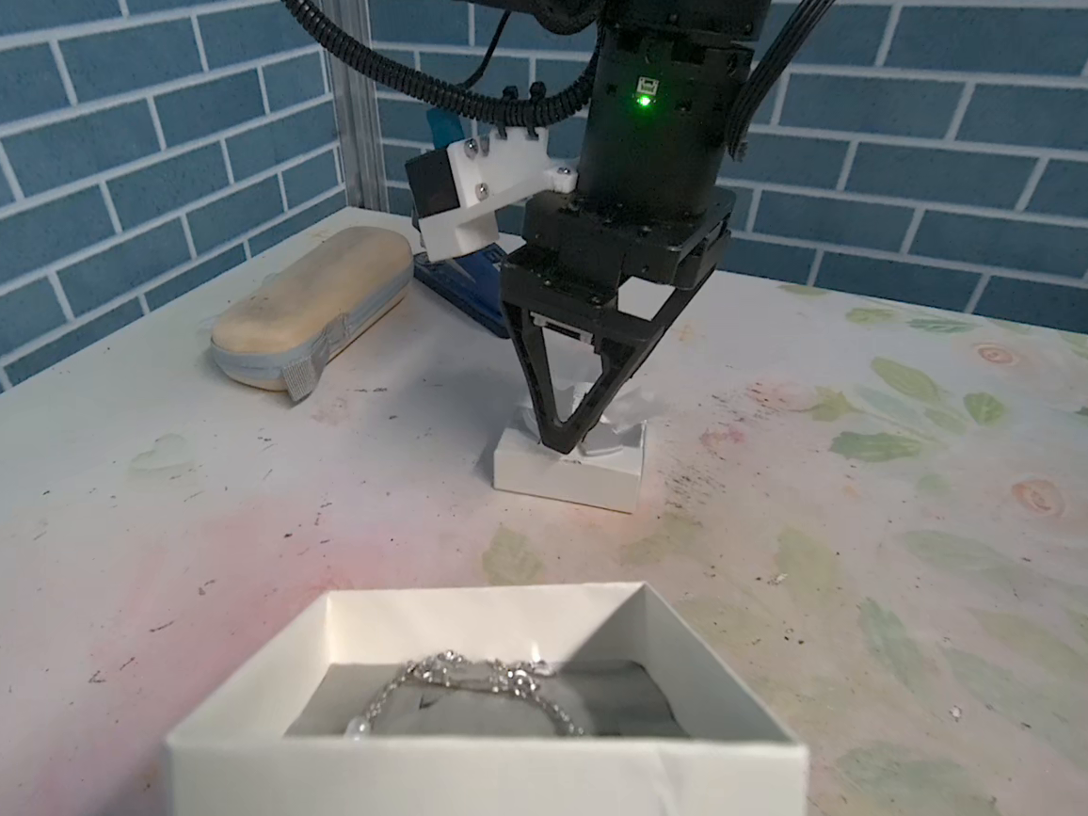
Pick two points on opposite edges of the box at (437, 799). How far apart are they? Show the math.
Real span ≈ 5.6 cm
Endpoints: (170, 799), (805, 799)
Span in the image = 805 − 170 = 635 px
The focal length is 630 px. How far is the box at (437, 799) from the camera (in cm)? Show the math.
Depth = focal length × real span ÷ span in the image = 630 × 5.6 ÷ 635 = 5.6 cm
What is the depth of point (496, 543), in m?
0.309
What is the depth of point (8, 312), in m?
0.442
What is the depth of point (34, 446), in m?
0.374
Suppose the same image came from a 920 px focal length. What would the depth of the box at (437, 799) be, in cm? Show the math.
Depth = focal length × real span ÷ span in the image = 920 × 5.6 ÷ 635 = 8.1 cm
